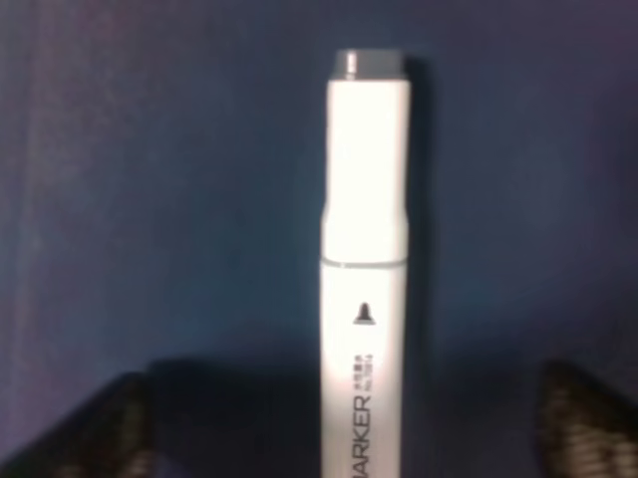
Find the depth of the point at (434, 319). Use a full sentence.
The distance between the camera and the point at (434, 319) comes out to 0.136 m.
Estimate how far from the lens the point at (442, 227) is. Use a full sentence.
The z-distance from the camera to the point at (442, 227) is 0.132 m.
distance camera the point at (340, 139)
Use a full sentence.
In this image, the depth of the point at (340, 139) is roughly 0.110 m.
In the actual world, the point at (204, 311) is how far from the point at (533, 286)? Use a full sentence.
The estimated distance from the point at (533, 286) to the point at (204, 311) is 0.073 m.
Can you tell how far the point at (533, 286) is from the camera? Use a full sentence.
From where the picture was taken, the point at (533, 286) is about 0.135 m away.
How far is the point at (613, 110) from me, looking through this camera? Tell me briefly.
The point at (613, 110) sits 0.127 m from the camera.
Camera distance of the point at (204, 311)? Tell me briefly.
The point at (204, 311) sits 0.135 m from the camera.
